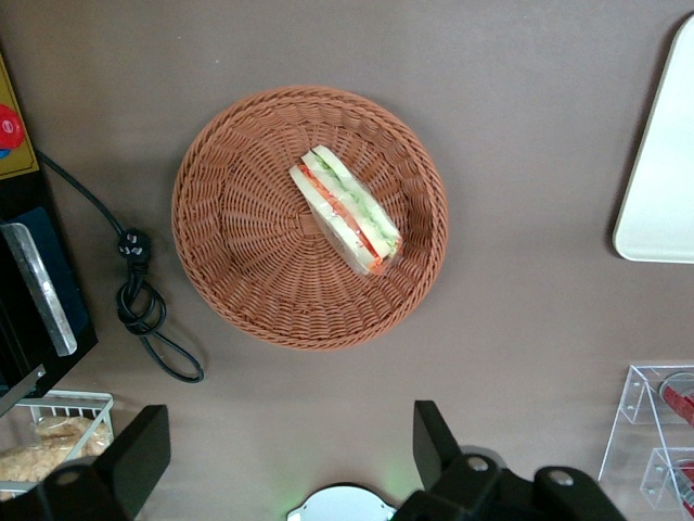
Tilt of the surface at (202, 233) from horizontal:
56 deg
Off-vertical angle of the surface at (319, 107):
33 deg
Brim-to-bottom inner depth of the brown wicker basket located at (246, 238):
0.046 m
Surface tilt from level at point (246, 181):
8 deg
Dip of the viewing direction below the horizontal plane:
69 deg
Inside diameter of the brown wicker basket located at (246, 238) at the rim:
0.269 m
